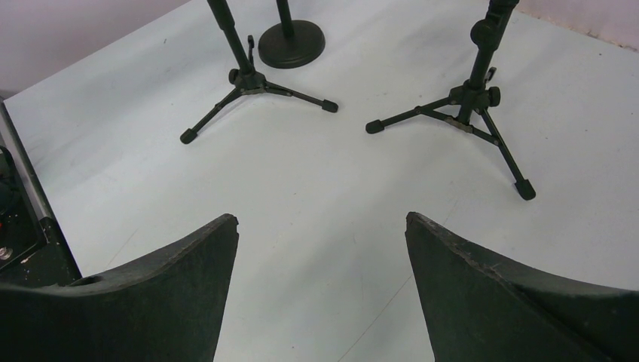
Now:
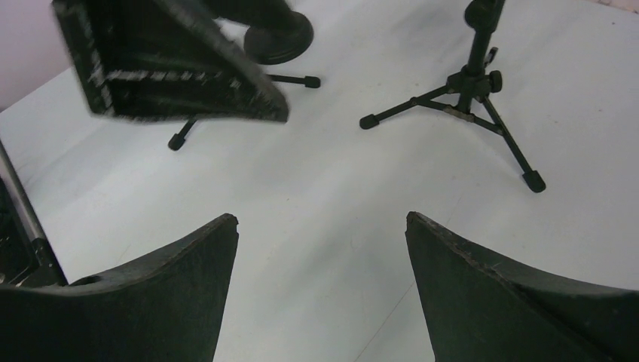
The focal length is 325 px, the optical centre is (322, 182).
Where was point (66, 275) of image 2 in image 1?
[74, 254]
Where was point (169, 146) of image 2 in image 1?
[181, 140]
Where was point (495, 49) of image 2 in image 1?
[494, 69]
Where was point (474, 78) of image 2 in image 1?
[475, 91]
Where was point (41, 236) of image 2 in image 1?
[49, 215]
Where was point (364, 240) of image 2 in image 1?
[366, 235]
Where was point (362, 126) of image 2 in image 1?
[368, 130]
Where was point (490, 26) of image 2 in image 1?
[492, 44]
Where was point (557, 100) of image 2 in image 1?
[549, 119]
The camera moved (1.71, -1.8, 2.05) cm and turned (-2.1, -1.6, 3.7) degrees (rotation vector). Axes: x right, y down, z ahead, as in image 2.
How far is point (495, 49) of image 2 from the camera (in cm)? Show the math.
Same point in image 1: (494, 69)
Lens distortion: small
Without the rotation = (494, 69) rotated by (2.1, 1.6, -3.7) degrees = (500, 42)
Shift in y = 42 - 49 = -7 px, too small to triangulate
Depth ~ 39.2 cm
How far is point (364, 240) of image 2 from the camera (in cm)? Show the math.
Same point in image 1: (366, 235)
Lens distortion: small
Without the rotation = (366, 235) rotated by (2.1, 1.6, -3.7) degrees = (378, 220)
Shift in y = 220 - 240 = -20 px
Pixels from centre = 220 - 182 = 38 px
Depth = (focal length * move down - pixels from centre * move ahead) / shift = (325 * (-1.8) - 38 * 2.05) / (-20) = (-585 - 77.9) / (-20) = -662.9 / (-20) = 33.1 cm
